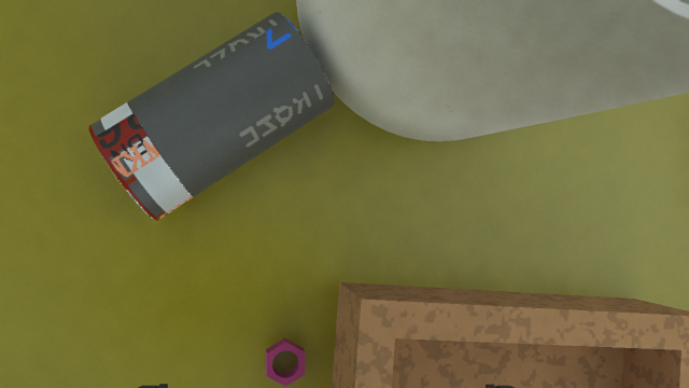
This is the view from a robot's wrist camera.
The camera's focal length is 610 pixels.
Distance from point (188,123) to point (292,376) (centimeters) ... 7 centimeters
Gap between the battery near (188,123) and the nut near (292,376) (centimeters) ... 4 centimeters
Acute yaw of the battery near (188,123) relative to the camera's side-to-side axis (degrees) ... 34°
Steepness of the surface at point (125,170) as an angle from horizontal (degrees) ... 6°
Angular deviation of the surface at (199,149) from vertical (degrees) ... 63°
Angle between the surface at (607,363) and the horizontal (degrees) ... 0°
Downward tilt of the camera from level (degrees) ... 80°
